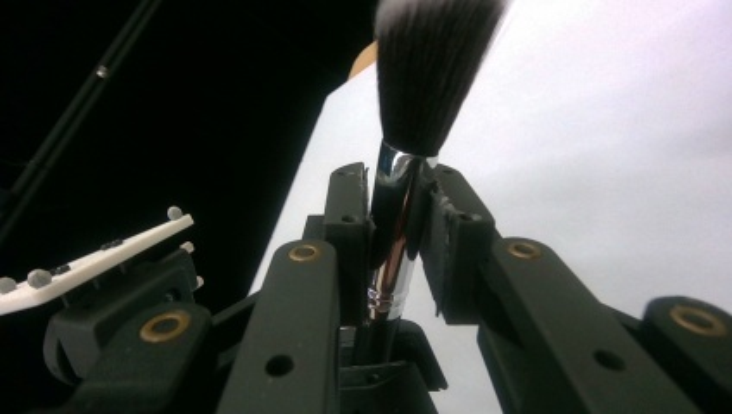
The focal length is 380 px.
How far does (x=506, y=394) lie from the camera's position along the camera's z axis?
68 millimetres

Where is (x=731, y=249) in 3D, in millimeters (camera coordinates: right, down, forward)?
(139, 16, 142)

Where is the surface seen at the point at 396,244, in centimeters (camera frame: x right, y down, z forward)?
(0.8, 0.9, 9.4)

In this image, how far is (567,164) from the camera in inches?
8.39

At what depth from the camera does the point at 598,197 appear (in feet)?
0.625

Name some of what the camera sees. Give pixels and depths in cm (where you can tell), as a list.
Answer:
- bristles (435, 59)
- silver ferrule (392, 226): 9.2 cm

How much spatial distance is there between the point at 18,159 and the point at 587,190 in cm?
112.2

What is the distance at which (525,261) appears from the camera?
2.86 inches

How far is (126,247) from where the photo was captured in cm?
15.1

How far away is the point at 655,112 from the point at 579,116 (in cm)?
4.0

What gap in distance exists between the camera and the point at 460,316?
0.084 metres

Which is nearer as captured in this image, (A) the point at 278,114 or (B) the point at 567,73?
(B) the point at 567,73

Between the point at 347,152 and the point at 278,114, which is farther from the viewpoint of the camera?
the point at 278,114

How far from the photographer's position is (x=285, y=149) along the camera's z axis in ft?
3.908

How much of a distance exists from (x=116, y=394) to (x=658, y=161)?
21.7 cm

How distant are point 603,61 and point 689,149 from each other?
8.4 cm

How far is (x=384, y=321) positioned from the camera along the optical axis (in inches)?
3.93

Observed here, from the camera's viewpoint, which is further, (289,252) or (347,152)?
(347,152)
